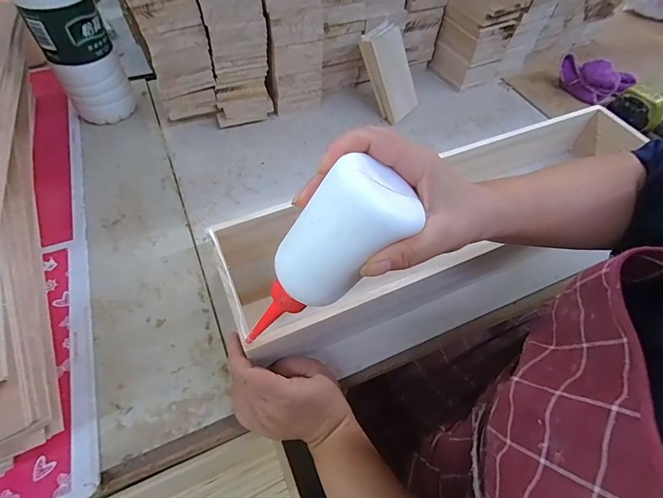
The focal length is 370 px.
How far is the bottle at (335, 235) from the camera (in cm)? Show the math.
Edges: (246, 342), (419, 197)
Physical size ~ 14.9 cm
Apparent size = sqrt((419 - 246)**2 + (342 - 197)**2) = 226 px
Depth = focal length * physical size / apparent size = 370 * 14.9 / 226 = 24.4 cm
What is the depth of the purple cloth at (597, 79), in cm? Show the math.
Edges: (559, 69), (636, 83)
Physical size ~ 13.5 cm
Apparent size = sqrt((636 - 559)**2 + (83 - 69)**2) = 78 px
Depth = focal length * physical size / apparent size = 370 * 13.5 / 78 = 64.0 cm
